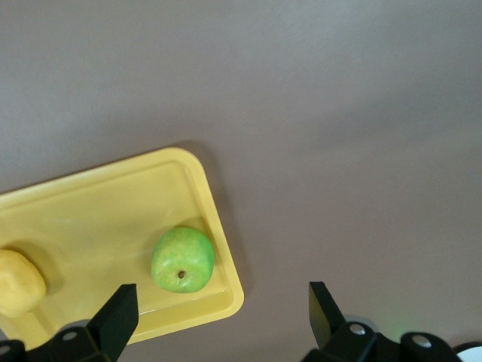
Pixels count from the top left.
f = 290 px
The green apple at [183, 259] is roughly 7.6 centimeters across.
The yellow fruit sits 35.7 centimeters from the camera.
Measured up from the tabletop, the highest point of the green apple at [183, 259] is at 7.2 centimeters.
